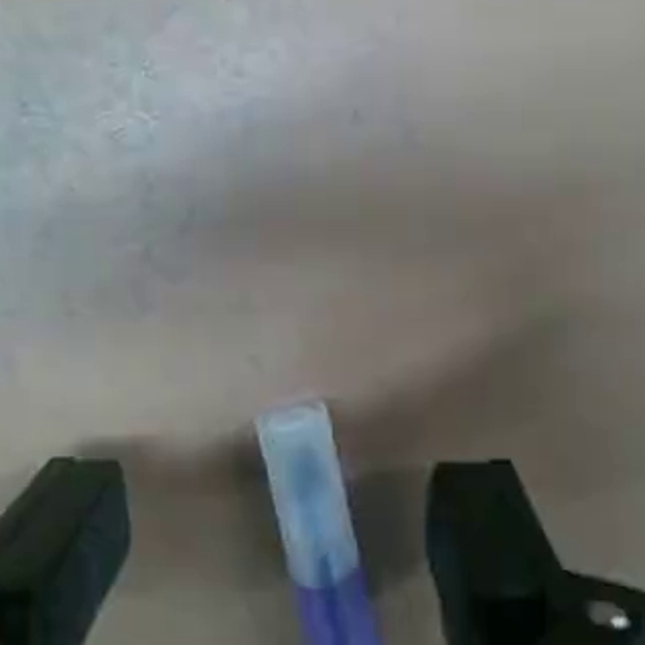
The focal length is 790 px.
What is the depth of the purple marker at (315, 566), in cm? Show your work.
Physical size ~ 1.4 cm
Edge pixels: (290, 572), (358, 557)
Size in pixels = sqrt((358 - 290)**2 + (572 - 557)**2) = 70 px
Depth = focal length * physical size / size in pixels = 790 * 1.4 / 70 = 15.8 cm
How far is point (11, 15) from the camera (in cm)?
16.1
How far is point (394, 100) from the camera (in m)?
0.163
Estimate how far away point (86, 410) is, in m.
0.169
